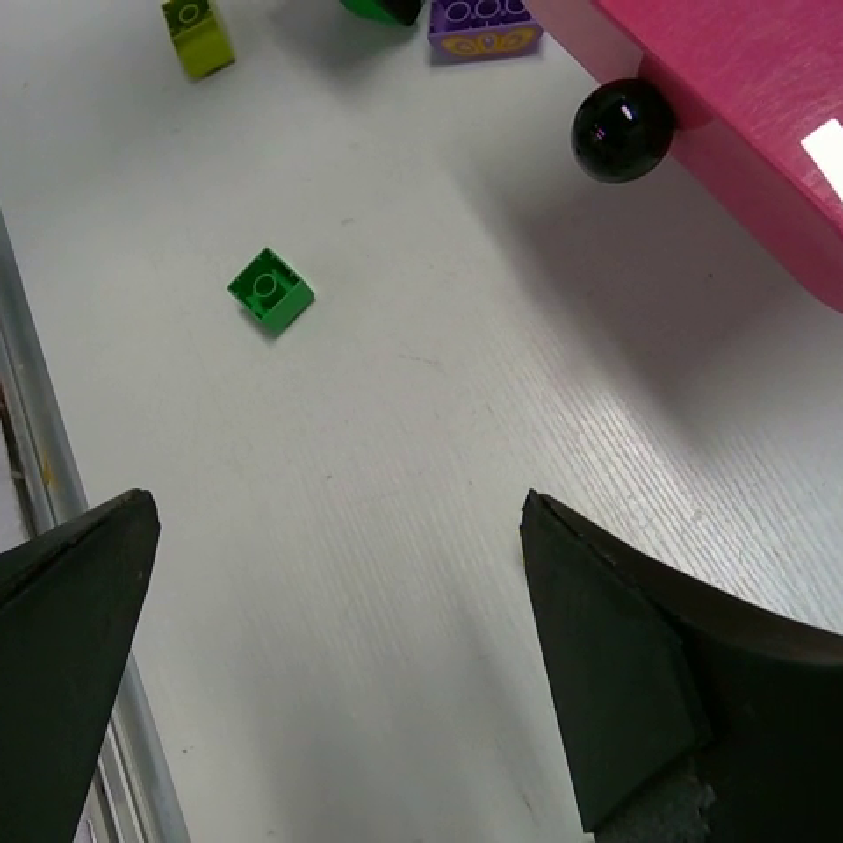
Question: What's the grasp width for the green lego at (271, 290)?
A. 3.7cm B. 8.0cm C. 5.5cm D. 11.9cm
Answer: A

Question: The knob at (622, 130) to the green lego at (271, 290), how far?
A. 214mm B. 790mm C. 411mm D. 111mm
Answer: A

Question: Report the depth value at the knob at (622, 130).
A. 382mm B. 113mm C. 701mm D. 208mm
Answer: D

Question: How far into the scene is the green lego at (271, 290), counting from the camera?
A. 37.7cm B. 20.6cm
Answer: A

